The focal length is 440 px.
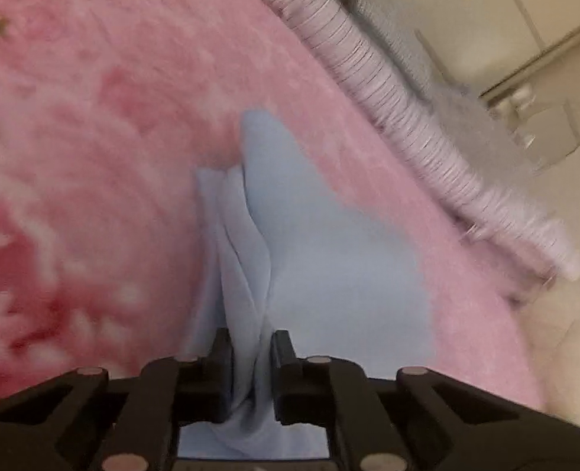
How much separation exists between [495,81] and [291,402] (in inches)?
100.09

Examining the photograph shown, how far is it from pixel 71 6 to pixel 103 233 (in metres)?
0.193

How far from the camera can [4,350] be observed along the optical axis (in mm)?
123

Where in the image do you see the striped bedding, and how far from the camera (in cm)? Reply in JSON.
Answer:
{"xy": [323, 28], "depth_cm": 77.3}

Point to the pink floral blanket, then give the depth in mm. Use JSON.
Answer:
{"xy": [39, 104], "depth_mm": 191}

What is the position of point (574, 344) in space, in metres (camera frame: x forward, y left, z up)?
(1.115, -0.873, -0.328)

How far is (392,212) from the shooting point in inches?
27.01

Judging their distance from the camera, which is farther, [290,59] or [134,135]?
[290,59]

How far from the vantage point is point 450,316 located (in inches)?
26.57

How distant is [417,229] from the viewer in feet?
2.525

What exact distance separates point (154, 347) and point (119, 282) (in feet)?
0.106

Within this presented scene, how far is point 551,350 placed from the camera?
114.2 centimetres

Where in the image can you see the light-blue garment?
[311,264]

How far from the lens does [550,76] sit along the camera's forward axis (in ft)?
6.575

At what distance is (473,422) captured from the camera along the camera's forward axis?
0.077 m

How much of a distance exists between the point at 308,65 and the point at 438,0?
63.56 inches

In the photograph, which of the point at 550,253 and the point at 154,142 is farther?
the point at 550,253

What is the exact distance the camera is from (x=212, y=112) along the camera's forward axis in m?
0.360

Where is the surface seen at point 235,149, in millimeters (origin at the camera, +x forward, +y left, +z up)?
(354, 44, 70)

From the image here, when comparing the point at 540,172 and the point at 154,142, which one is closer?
the point at 154,142
